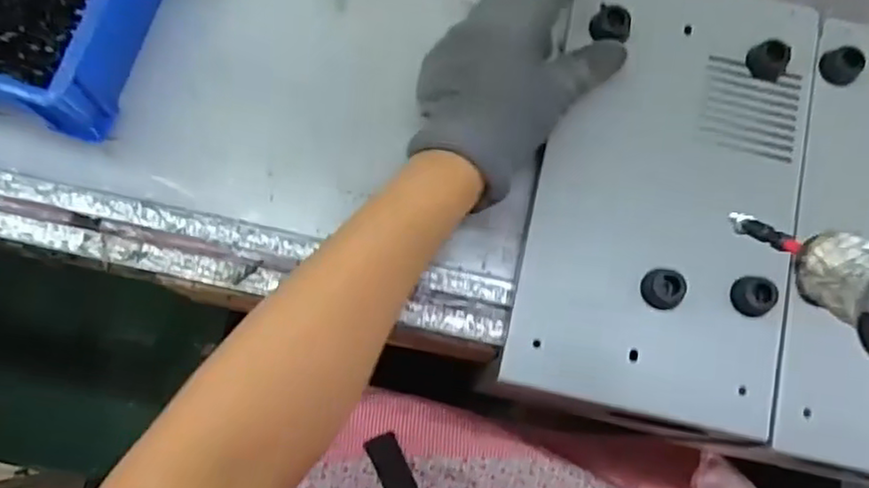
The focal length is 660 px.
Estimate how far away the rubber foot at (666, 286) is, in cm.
37.7
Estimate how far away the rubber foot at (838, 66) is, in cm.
40.8
